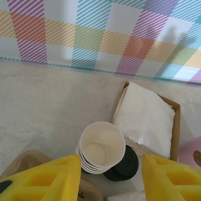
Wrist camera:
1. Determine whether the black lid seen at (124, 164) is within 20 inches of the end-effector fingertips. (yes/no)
Yes
